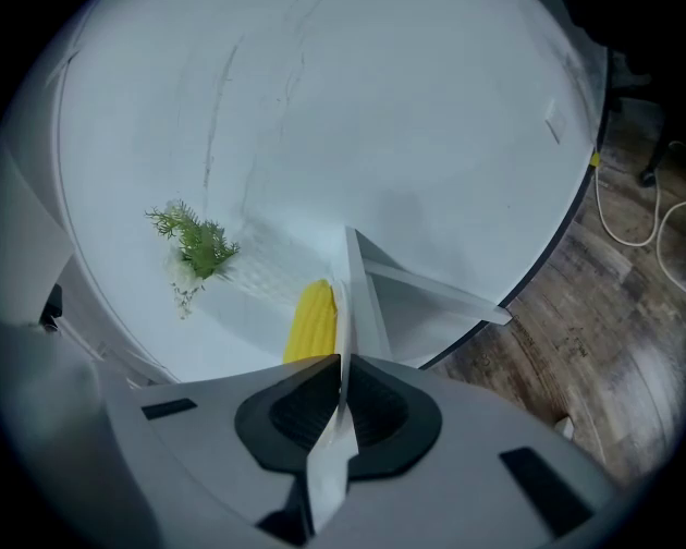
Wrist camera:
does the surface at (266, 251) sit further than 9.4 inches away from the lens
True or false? true
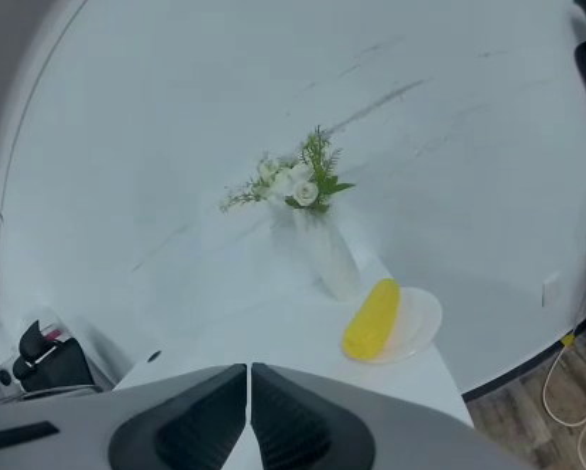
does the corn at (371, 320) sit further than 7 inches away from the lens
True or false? true
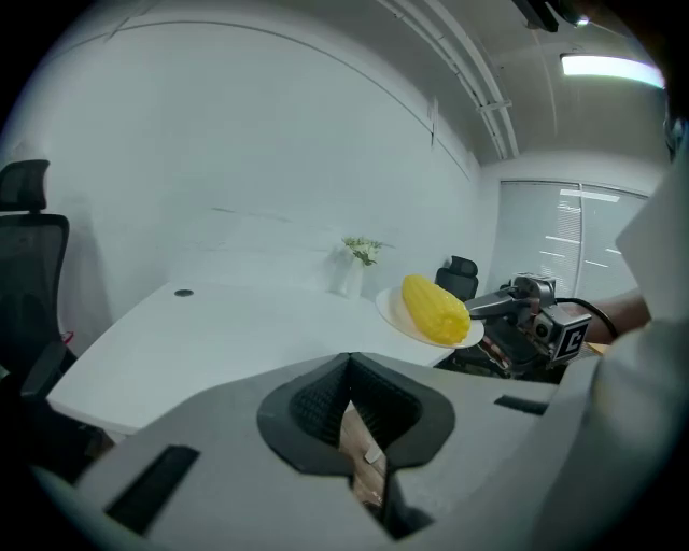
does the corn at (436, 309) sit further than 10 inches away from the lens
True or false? false
